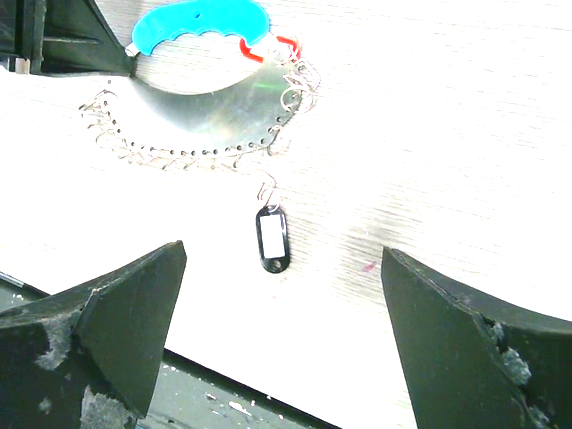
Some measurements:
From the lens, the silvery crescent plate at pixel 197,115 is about 26.9 centimeters away.
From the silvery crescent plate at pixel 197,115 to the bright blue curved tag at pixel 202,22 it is 7.1 centimeters.
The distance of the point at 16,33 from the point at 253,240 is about 18.5 centimeters.
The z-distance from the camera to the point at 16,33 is 19.2 centimeters.
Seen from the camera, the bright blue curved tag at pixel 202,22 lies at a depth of 26.5 centimeters.
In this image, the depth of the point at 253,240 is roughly 25.7 centimeters.
